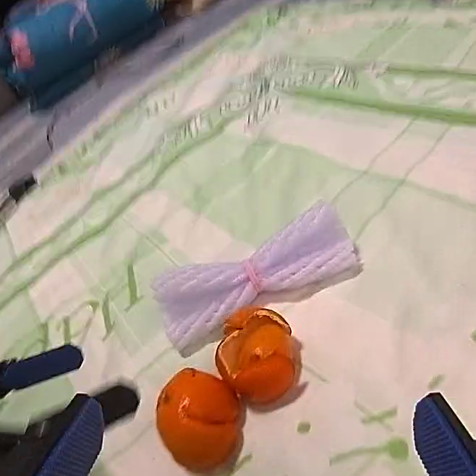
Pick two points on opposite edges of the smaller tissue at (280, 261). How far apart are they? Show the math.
Real size: about 14.7 cm
Edges: (164, 316), (345, 231)
Size in the image = sqrt((345 - 164)^2 + (316 - 231)^2) = 200 px
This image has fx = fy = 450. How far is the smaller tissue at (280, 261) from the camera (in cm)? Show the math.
Depth = focal length * real size / size in the image = 450 * 14.7 / 200 = 33.1 cm
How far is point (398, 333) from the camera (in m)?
0.263
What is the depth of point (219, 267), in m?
0.322
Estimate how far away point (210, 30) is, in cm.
119.9
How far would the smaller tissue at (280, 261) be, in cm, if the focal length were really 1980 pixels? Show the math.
Depth = focal length * real size / size in the image = 1980 * 14.7 / 200 = 145.5 cm
